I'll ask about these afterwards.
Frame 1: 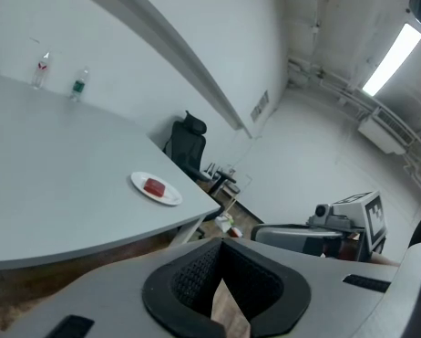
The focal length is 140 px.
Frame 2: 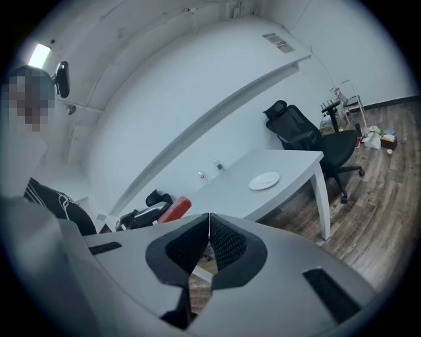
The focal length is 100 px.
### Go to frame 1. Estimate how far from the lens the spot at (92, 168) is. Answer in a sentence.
By my estimate, the spot at (92, 168) is 311 millimetres from the camera.

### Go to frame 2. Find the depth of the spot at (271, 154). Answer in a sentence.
The spot at (271, 154) appears at a camera distance of 666 millimetres.

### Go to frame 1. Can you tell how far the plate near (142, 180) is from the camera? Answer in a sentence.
The distance from the camera to the plate near (142, 180) is 410 millimetres.

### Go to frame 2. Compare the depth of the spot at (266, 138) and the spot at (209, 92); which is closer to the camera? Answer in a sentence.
Looking at the spot at (266, 138) and the spot at (209, 92), what sits nearer the lens is the spot at (209, 92).

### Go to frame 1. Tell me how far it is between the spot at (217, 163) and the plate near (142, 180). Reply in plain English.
Straight-line distance, the spot at (217, 163) to the plate near (142, 180): 2279 millimetres.

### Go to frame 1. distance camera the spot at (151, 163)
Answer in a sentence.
Seen from the camera, the spot at (151, 163) lies at a depth of 576 millimetres.

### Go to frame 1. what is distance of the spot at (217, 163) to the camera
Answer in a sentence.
The depth of the spot at (217, 163) is 2658 millimetres.

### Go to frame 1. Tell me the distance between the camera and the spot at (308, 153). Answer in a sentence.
The distance from the camera to the spot at (308, 153) comes out to 2411 millimetres.

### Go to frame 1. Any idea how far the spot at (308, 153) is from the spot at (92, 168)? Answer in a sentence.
Taking depth into account, the spot at (308, 153) and the spot at (92, 168) are 3127 millimetres apart.

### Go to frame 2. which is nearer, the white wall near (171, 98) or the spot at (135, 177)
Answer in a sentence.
The white wall near (171, 98) and the spot at (135, 177) differ in depth, and the closer of them is the white wall near (171, 98).

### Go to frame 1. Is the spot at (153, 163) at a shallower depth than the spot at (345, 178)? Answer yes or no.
Yes.

